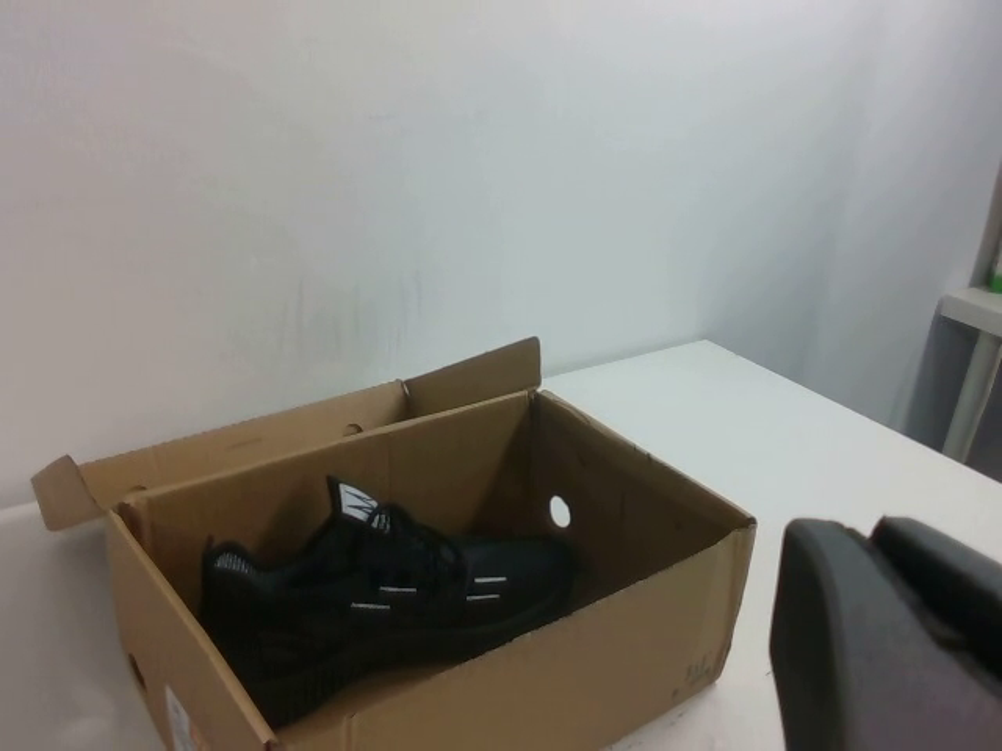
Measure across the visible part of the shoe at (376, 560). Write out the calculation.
Real span ≈ 12.5 cm
Edges: (350, 486), (414, 663)
Apparent span = √((414 - 350)² + (663 - 486)²) = 188 px
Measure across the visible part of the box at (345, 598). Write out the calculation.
Real span ≈ 36.7 cm
Edges: (127, 653), (727, 503)
Apparent span = √((727 - 127)² + (653 - 503)²) = 618 px
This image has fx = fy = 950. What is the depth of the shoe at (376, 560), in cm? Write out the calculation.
Depth = focal length × real span / apparent span = 950 × 12.5 / 188 = 63.2 cm
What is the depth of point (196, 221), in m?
0.752
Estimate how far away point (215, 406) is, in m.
0.835
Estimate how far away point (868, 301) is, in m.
1.290
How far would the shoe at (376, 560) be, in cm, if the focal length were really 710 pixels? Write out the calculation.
Depth = focal length × real span / apparent span = 710 × 12.5 / 188 = 47.2 cm
